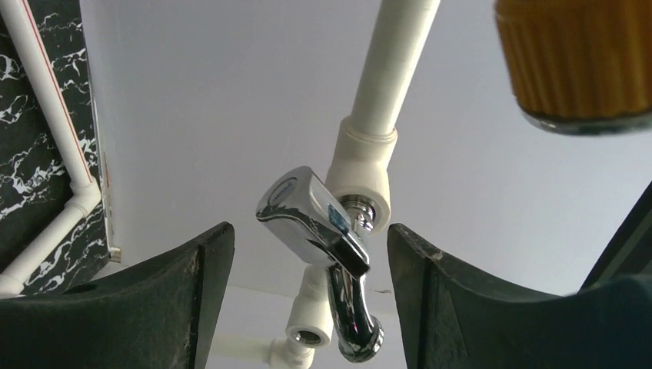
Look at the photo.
If you're looking at the shared white plastic pipe at (34, 48) in the image and want to look at the chrome faucet at (322, 226) next, which way do you shift your gaze, right or left? right
Splitting the picture with one vertical line so the shared white plastic pipe at (34, 48) and the chrome faucet at (322, 226) land on different sides, which side gets the chrome faucet at (322, 226): right or left? right
Would the chrome faucet at (322, 226) need a longer hook than the shared white plastic pipe at (34, 48) to pull it in to the camera? no
